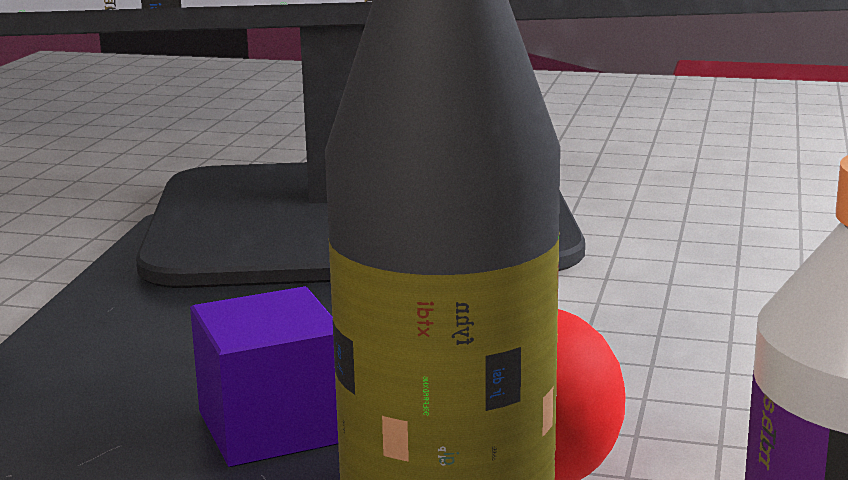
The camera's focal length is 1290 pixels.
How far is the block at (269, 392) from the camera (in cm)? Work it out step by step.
True size ≈ 6.1 cm
Edge pixels: (254, 295), (280, 456)
Size in pixels = sqrt((280 - 254)^2 + (456 - 295)^2) = 163 px
Distance = focal length * true size / size in pixels = 1290 * 6.1 / 163 = 48.3 cm
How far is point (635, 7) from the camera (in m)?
0.656
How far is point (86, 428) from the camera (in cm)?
48.1
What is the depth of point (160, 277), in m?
0.607
